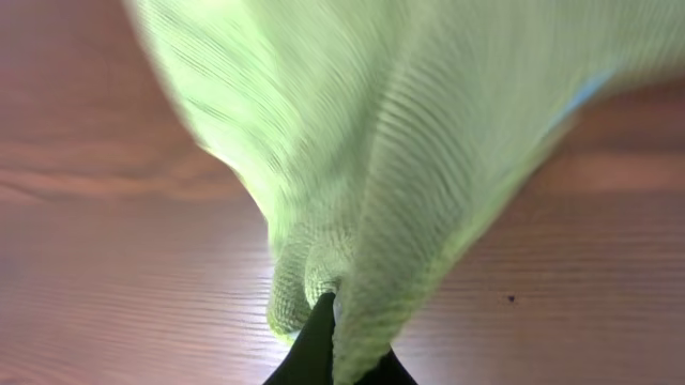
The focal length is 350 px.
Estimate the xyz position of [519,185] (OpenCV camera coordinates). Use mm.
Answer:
(88, -3, 169)

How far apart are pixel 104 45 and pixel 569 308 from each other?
334 mm

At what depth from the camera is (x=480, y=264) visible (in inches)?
7.13

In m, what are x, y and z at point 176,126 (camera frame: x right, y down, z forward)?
(-0.111, -0.043, 0.235)

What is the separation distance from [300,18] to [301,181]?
8.5cm

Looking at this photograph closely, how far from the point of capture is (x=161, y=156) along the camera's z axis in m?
0.243

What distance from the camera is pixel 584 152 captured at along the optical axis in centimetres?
15.8

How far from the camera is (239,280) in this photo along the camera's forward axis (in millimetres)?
236

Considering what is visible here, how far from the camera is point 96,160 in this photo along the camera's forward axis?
266 mm

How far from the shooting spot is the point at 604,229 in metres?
0.160

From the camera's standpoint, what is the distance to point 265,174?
20.4 centimetres

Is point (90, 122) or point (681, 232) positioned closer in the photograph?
point (681, 232)

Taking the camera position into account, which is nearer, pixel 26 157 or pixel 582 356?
pixel 582 356

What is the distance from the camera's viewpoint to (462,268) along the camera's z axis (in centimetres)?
18.4

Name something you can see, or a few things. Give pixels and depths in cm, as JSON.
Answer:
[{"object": "cloth", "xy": [407, 139], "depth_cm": 17.0}]

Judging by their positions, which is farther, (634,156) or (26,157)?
(26,157)

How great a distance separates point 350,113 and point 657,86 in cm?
13.3

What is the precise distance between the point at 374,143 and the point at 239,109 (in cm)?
8.2
